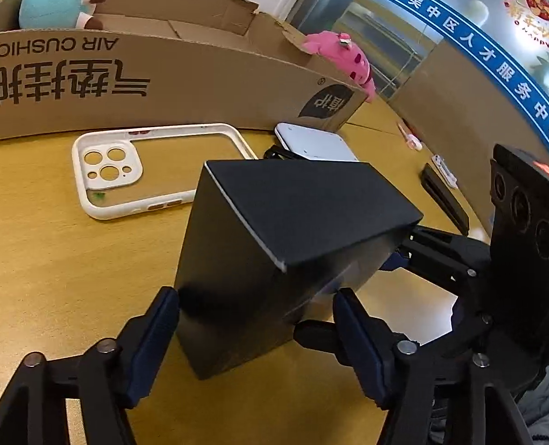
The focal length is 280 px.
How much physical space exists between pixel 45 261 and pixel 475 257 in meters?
0.26

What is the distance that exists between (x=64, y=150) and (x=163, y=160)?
0.08 metres

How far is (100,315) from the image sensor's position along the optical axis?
115 mm

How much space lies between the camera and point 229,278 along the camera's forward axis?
0.08 meters

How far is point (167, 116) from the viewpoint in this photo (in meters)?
0.20

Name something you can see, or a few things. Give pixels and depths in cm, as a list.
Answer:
- smooth black box [283, 246]: 7.0 cm

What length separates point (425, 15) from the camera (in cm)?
61.7

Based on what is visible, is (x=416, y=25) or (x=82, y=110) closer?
(x=82, y=110)

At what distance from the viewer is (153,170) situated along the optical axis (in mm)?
183

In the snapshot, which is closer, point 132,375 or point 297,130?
point 132,375

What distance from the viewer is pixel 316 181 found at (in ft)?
0.33

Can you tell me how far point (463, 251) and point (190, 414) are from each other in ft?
0.62

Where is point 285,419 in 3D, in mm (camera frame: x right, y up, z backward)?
(8, -114, -130)

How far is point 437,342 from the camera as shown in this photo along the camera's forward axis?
10.2 centimetres

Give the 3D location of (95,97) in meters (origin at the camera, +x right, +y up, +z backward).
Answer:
(-0.124, 0.088, -0.149)

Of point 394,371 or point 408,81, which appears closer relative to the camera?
point 394,371

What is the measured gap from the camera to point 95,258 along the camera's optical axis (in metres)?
0.13

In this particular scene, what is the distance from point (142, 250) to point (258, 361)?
9.4 cm
